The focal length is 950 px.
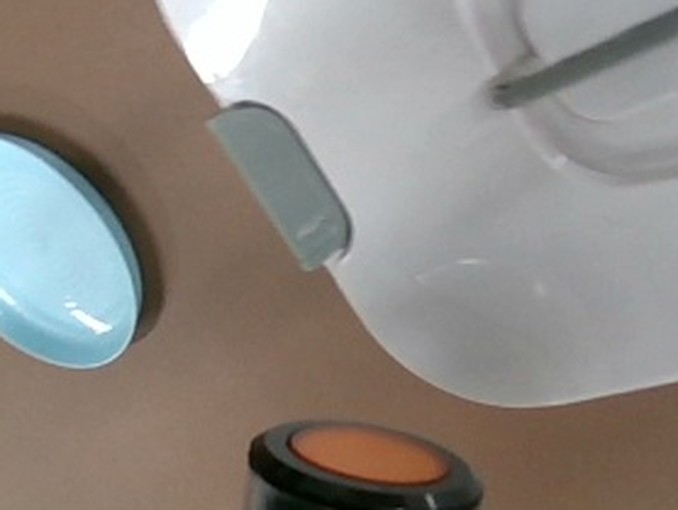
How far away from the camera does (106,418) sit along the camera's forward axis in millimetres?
742

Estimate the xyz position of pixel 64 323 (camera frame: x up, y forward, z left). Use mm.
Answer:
(-49, 689, 196)

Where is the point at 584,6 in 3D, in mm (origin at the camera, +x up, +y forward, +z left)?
(68, 257, -68)

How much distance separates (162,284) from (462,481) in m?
0.512

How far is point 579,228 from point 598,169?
2.1 centimetres

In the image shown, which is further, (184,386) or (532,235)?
(184,386)

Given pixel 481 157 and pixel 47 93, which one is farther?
pixel 47 93

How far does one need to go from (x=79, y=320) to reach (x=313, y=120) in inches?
16.27

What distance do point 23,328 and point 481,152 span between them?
502mm

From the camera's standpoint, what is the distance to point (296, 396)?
2.067 feet

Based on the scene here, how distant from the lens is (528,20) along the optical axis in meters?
0.267

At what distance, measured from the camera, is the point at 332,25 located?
0.295 m

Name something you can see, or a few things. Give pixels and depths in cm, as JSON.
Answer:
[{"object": "orange switch", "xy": [359, 501], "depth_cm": 12.5}]

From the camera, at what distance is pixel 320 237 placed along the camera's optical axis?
338mm

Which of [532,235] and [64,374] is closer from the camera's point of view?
[532,235]

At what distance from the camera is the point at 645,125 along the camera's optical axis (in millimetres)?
267

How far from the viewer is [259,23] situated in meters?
0.307

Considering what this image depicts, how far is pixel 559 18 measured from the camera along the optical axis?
0.262m
